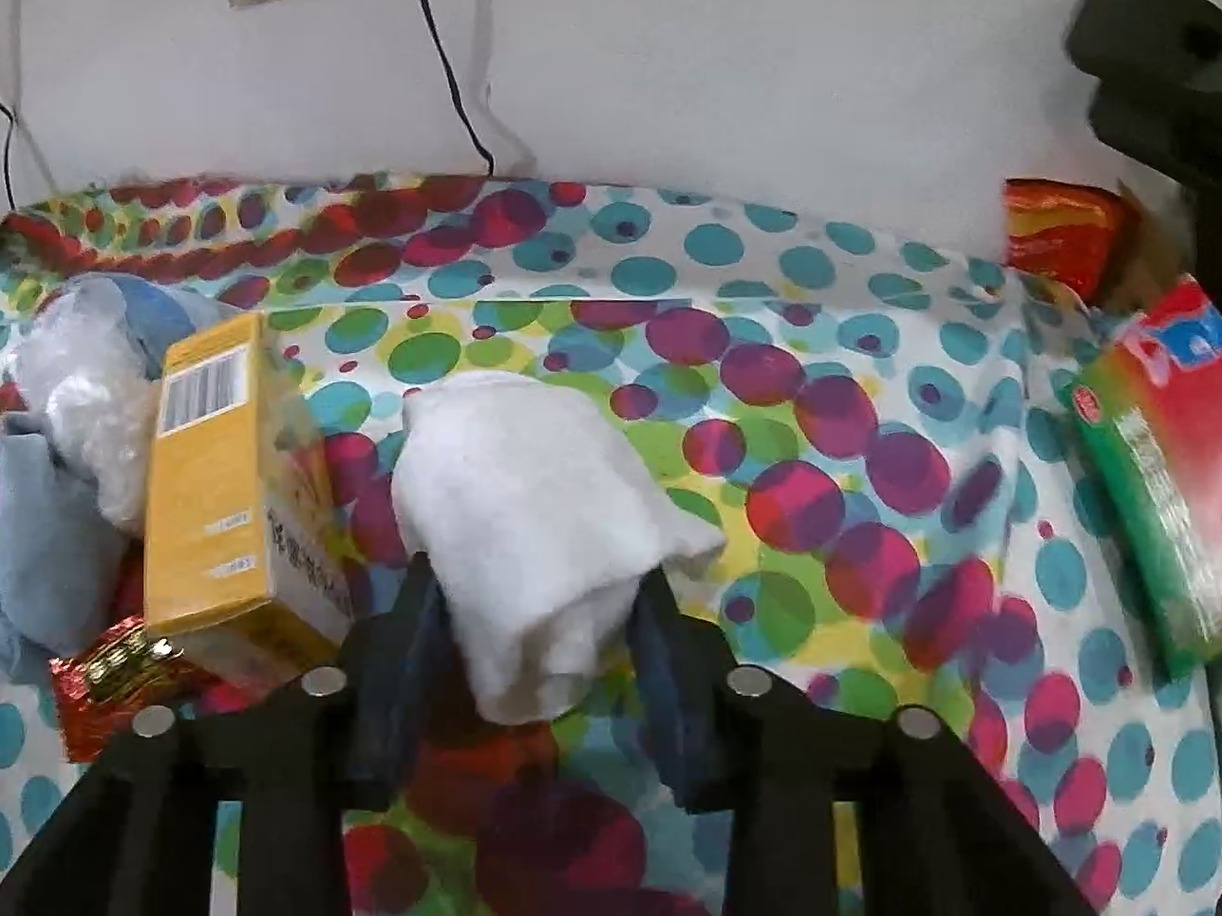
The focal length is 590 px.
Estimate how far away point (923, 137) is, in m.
0.18
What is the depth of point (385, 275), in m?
0.23
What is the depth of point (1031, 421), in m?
0.15
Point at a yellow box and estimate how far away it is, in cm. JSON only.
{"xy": [244, 580], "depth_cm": 9.2}
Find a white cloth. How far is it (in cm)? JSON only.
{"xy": [539, 520], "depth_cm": 10.4}
